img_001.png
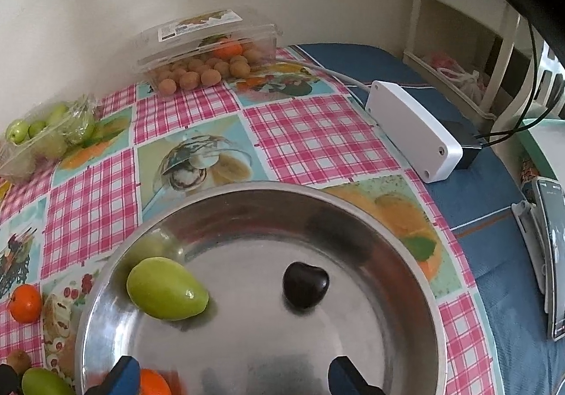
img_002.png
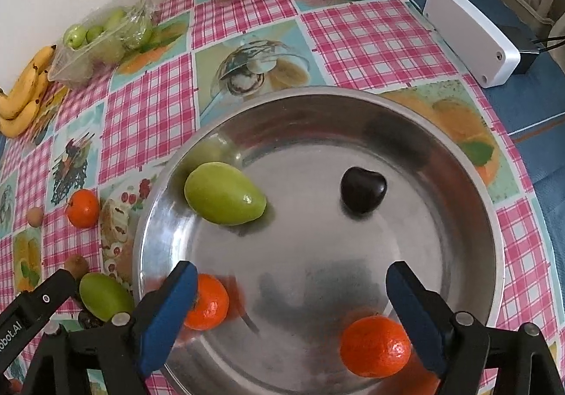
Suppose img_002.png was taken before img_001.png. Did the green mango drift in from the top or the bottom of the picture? the top
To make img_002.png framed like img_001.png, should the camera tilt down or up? up
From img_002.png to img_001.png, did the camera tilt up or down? up
